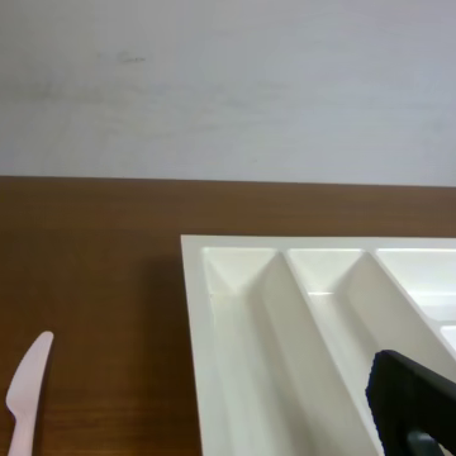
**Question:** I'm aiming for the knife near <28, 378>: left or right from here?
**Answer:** Left for the knife near <28, 378>.

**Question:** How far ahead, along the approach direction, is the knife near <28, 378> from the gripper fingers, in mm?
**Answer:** Approximately 143mm.

